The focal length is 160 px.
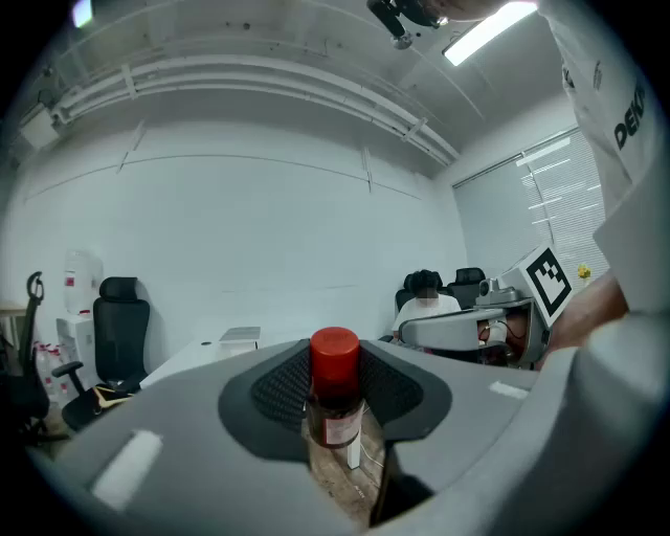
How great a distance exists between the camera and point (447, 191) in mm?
2066

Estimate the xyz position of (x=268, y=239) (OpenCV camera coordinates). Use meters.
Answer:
(-0.482, -0.192, 1.076)

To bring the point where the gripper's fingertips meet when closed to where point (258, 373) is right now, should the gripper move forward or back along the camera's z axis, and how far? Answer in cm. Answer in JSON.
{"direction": "back", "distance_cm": 4.8}

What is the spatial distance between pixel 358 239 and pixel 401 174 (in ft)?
4.453

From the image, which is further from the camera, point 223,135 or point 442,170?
point 442,170

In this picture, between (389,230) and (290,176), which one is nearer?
(290,176)

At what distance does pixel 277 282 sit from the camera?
106.5 cm

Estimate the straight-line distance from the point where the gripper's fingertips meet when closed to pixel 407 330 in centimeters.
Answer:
7.6

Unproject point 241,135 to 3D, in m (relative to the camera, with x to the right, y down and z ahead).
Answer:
(-0.847, -1.175, 1.049)

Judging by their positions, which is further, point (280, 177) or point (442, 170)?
point (442, 170)

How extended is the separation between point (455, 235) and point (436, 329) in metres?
2.575

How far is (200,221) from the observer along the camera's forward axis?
2.860 ft

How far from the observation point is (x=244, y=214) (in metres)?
1.019

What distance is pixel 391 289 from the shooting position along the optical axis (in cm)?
150.4

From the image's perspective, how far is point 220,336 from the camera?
84.3 cm

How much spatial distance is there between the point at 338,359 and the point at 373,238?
148.5 centimetres

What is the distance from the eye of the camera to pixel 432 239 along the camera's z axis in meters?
1.987

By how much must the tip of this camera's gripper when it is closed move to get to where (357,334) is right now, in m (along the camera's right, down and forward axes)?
(0.179, 0.534, 1.166)

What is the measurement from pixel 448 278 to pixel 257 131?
2975mm

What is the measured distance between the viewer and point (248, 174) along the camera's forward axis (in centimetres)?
105.6

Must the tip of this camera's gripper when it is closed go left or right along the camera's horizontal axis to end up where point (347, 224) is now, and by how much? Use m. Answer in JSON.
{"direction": "right", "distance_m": 0.095}

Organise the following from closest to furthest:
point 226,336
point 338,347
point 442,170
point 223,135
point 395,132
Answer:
point 338,347 → point 226,336 → point 223,135 → point 395,132 → point 442,170

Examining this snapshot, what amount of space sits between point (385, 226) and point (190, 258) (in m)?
1.719

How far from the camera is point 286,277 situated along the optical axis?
3.592 ft

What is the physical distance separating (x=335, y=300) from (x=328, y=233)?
551 millimetres

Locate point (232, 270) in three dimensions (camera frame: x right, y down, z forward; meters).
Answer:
(-0.683, 0.032, 0.943)

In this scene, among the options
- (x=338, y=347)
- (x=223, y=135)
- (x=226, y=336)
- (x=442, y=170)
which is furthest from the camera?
(x=442, y=170)
